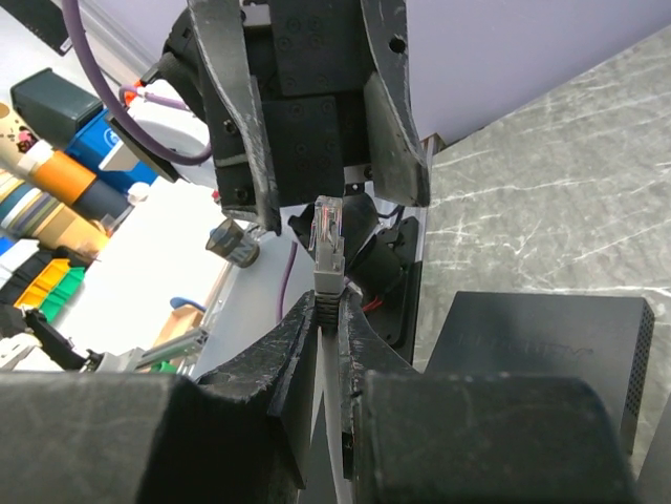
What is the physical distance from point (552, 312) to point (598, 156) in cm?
19.8

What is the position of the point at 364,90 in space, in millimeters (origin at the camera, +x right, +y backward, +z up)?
(10, -191, 74)

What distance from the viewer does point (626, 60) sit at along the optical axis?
48.2 cm

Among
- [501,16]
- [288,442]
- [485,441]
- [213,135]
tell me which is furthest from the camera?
[501,16]

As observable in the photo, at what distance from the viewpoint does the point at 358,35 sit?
18.9 centimetres

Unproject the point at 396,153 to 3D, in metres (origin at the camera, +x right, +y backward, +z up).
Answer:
(0.019, -0.151, 0.035)

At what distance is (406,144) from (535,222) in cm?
33.5

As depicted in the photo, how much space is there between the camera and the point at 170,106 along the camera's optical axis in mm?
418

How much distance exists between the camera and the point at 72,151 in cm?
235.1

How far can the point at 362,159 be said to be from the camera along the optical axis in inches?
8.23

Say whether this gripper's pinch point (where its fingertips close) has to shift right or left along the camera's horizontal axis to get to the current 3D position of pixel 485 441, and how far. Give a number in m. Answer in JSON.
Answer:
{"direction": "right", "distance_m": 0.016}

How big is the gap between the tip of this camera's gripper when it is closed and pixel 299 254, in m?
0.618

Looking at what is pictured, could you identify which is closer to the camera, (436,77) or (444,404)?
(444,404)

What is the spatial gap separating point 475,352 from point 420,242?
212 mm

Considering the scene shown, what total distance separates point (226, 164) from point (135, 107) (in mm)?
322

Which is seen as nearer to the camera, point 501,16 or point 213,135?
point 213,135

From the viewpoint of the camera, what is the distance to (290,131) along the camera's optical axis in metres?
0.195

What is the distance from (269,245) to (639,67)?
69.8 cm

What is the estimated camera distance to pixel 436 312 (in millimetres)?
444

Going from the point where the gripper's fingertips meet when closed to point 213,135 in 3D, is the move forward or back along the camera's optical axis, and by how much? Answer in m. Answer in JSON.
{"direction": "forward", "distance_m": 0.036}

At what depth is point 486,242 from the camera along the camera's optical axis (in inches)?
17.98

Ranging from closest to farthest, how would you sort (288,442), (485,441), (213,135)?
(485,441) → (288,442) → (213,135)

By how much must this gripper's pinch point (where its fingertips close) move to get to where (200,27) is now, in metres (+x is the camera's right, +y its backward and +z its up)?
(-0.052, -0.015, 0.108)

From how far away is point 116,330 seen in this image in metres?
2.195

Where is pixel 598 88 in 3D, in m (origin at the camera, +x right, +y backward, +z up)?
(0.303, -0.485, 0.191)

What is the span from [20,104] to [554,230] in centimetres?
272.2

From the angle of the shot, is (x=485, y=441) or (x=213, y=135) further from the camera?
(x=213, y=135)
